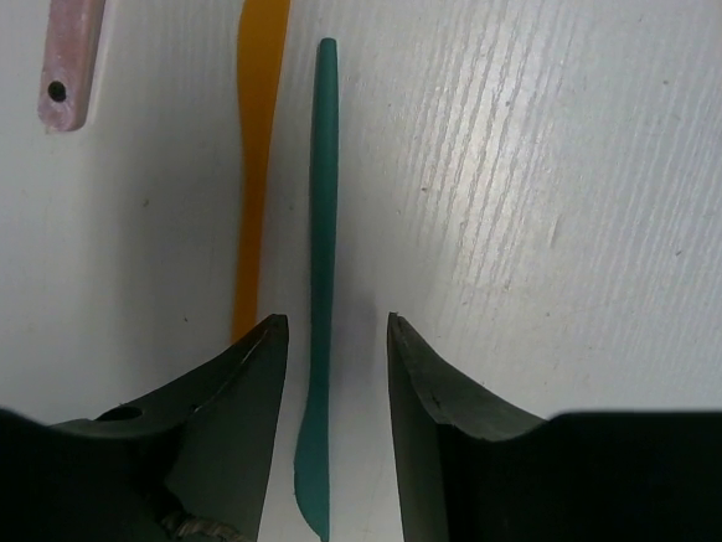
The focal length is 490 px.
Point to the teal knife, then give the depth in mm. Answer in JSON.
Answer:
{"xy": [321, 154], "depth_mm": 158}

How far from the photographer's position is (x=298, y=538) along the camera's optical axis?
0.20 meters

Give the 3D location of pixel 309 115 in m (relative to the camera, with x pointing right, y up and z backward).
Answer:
(-0.017, 0.050, -0.156)

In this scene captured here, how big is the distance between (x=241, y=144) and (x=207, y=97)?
18 millimetres

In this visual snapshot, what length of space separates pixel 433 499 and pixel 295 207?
0.12 metres

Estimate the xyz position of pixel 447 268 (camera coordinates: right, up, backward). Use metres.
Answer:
(0.030, 0.001, -0.169)

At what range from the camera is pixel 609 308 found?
173mm

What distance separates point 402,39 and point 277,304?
0.10 meters

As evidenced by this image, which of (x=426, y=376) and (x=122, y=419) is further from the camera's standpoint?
(x=426, y=376)

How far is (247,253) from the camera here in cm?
16.7

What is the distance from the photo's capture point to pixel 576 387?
7.15 inches

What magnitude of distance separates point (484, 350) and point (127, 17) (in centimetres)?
16.1

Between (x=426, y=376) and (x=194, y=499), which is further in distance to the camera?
(x=426, y=376)

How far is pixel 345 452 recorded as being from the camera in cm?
18.9

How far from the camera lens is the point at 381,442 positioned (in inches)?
7.38

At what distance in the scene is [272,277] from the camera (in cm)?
17.0

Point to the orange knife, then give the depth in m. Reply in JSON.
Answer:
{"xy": [259, 117], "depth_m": 0.156}

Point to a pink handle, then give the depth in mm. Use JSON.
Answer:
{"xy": [72, 36], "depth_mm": 143}

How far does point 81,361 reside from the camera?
0.585 feet
